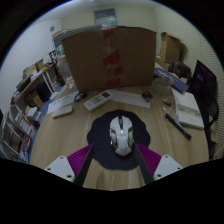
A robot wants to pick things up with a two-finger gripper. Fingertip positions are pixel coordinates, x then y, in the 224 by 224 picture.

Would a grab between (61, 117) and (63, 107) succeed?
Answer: Yes

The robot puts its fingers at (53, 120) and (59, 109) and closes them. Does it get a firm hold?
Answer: Yes

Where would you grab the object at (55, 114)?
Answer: [[62, 118], [64, 106]]

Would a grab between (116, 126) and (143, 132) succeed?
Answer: No

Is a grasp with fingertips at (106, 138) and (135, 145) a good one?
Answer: Yes

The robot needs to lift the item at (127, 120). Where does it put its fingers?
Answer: [[107, 136], [135, 135]]

